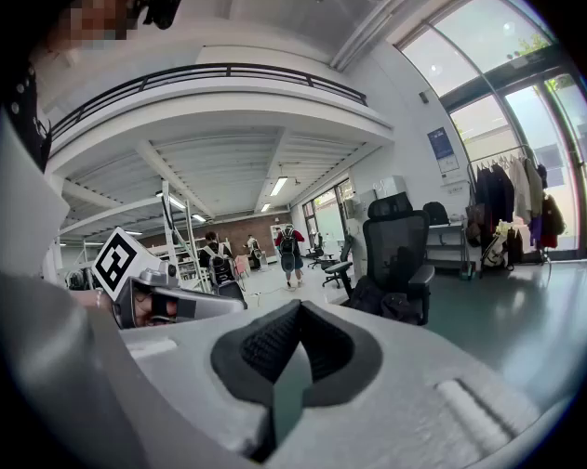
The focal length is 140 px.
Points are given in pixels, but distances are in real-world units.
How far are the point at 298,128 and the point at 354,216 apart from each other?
2.046 meters

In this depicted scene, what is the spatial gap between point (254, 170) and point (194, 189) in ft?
5.682

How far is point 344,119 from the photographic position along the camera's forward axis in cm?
158.7

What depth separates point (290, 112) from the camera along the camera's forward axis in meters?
1.302

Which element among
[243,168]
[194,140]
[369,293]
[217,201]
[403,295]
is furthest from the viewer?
[217,201]

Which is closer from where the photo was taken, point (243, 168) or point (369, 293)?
point (369, 293)

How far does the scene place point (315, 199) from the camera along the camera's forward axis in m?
5.089

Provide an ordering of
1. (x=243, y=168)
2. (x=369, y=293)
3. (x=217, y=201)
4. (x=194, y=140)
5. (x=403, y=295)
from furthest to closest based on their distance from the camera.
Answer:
1. (x=217, y=201)
2. (x=243, y=168)
3. (x=194, y=140)
4. (x=369, y=293)
5. (x=403, y=295)

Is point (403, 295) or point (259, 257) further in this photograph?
point (259, 257)

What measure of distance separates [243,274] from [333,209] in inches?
163.27

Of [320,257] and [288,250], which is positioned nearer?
[288,250]

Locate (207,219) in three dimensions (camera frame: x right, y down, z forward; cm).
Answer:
(-351.6, -59.6, 529.2)

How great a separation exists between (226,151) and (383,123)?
2.855 metres

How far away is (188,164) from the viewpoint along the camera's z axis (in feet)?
6.866

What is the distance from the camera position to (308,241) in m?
5.472

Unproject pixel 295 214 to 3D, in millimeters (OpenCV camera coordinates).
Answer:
(75, -801, 5723)

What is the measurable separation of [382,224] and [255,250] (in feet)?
16.916

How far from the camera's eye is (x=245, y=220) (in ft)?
18.581

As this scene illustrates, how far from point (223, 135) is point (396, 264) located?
2573mm

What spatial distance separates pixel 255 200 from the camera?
16.410 feet

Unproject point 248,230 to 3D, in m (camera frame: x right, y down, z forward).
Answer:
(-1.846, -0.151, 5.696)

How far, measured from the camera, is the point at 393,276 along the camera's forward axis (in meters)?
0.894

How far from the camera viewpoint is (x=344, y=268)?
1015mm
